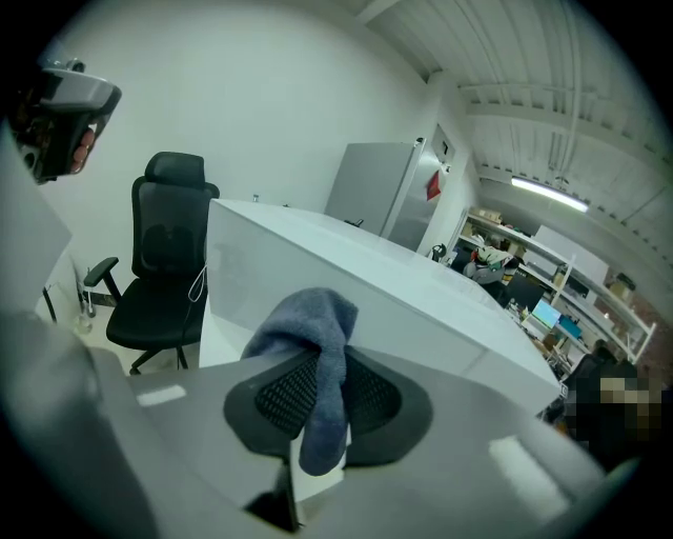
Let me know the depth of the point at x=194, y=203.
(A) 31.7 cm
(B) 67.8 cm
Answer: B
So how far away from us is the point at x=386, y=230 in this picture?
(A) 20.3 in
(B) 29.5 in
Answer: B
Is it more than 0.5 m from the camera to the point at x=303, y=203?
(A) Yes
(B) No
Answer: A
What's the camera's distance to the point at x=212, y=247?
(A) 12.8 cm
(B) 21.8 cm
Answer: B
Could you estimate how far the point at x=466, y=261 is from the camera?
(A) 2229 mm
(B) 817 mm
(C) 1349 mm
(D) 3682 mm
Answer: A
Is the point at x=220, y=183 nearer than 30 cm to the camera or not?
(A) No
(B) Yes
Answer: A
